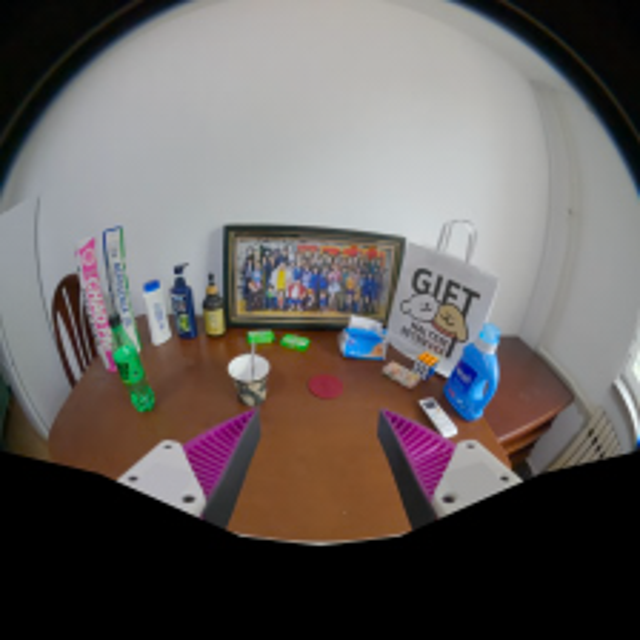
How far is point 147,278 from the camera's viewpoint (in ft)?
2.61

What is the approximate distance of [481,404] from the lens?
1.681 feet

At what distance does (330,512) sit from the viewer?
335 mm

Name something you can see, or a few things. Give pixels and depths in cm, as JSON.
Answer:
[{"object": "white cup", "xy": [250, 372], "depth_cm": 57.9}, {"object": "white bag", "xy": [444, 307], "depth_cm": 65.8}, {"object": "blue bottle", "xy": [475, 375], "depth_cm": 51.9}, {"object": "green bottle", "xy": [132, 375], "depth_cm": 40.7}, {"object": "wooden table", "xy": [315, 472], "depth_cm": 41.1}]

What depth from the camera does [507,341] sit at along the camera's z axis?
109.6 cm

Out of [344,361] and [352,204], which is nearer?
[344,361]

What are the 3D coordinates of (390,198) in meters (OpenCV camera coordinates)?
(0.249, -0.432, 0.800)

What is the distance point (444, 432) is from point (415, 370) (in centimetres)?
24.6

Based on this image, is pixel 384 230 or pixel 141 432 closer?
pixel 141 432

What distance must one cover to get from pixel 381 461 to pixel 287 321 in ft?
1.85

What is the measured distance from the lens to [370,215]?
82.4cm

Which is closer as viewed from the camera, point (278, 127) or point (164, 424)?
point (164, 424)

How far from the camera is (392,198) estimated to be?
801mm

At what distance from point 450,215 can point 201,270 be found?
986 mm

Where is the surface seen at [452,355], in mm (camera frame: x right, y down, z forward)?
(391, 108, 661)

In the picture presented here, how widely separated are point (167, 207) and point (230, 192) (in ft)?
0.80

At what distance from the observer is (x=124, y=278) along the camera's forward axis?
1.756ft

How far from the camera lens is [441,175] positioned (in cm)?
76.8
